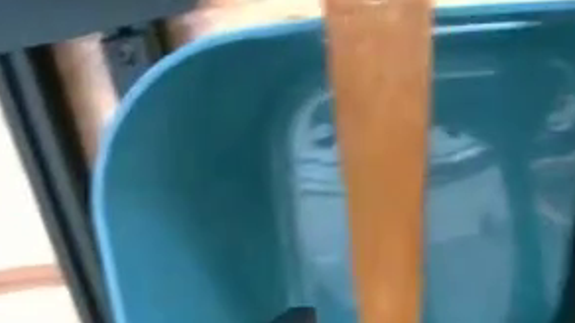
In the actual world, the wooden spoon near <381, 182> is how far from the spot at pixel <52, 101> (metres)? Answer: 0.180 m
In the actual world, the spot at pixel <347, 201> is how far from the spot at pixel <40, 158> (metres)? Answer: 0.175 m
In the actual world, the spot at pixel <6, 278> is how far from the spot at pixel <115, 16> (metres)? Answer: 0.155 m
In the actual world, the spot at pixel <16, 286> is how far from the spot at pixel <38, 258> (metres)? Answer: 0.021 m
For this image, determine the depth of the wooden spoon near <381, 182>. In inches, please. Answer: 6.8 in
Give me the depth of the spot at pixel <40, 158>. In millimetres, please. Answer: 302 mm
